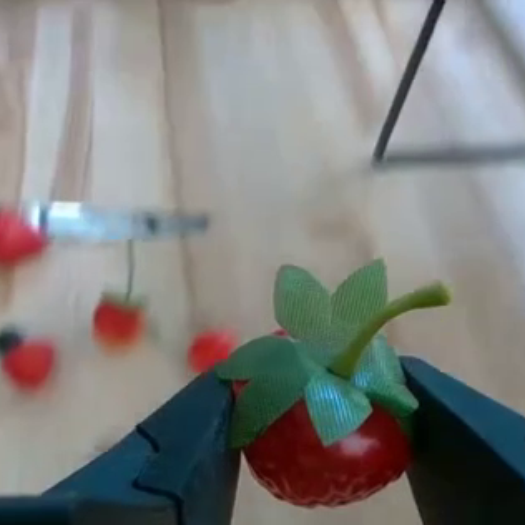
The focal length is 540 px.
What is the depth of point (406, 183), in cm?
38.3
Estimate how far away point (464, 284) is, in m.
0.345
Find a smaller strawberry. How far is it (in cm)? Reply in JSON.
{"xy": [211, 346], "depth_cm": 28.4}
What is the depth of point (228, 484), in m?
0.085
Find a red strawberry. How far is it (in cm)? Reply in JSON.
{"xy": [17, 241], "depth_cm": 30.5}
